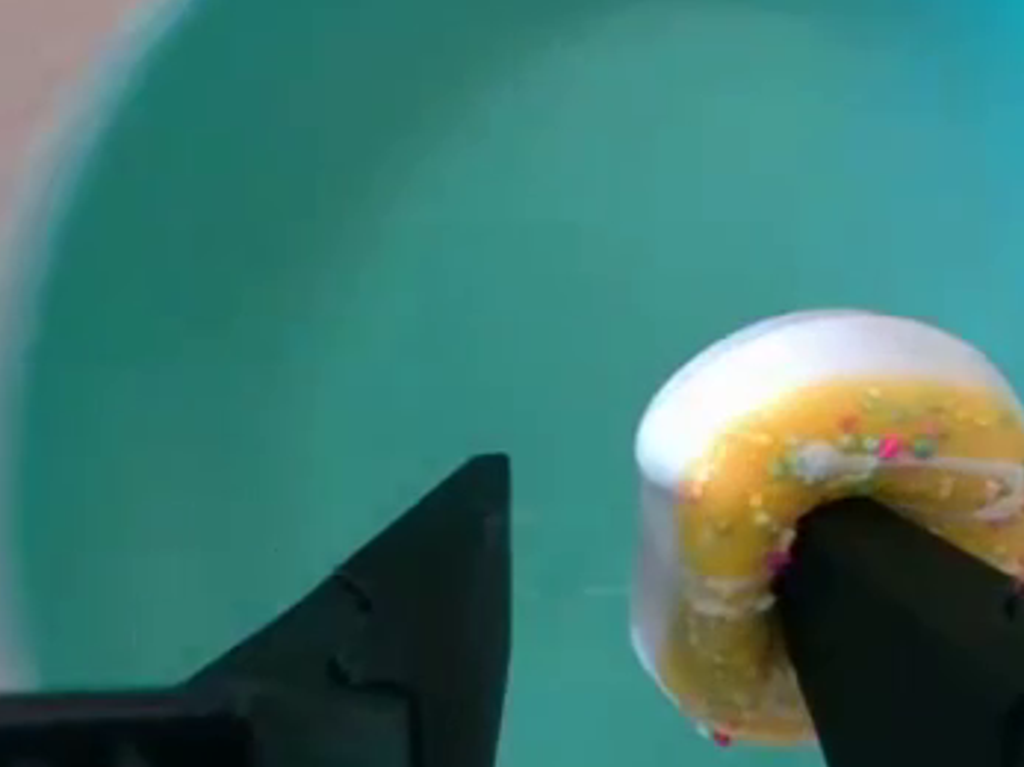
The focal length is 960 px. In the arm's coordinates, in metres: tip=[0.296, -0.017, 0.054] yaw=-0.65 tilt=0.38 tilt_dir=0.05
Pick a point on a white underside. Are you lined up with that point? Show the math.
White underside: at (821, 349)
Going straight down, the gripper lands at: (657, 502)
Gap right in the picture ≈ 0.009 m
Gap up in the picture ≈ 0.019 m
Picture right, in the arm's axes = (cos(yaw), sin(yaw)) = (cos(-0.65), sin(-0.65)) = (0.796, -0.605)
Picture up, in the arm's axes = (-sin(yaw), cos(yaw)) = (0.605, 0.796)
Move = gap right * picture right + gap up * picture up = 0.009 * (0.796, -0.605) + 0.019 * (0.605, 0.796) = (0.019, 0.010) m
Target = tip + move = (0.296, -0.017) + (0.019, 0.010) = (0.315, -0.007) m
Distance to move = sqrt(0.019^2 + 0.010^2) = 0.021 m
Lined up (within 0.02 m)? 0.021 >= 0.02, so no
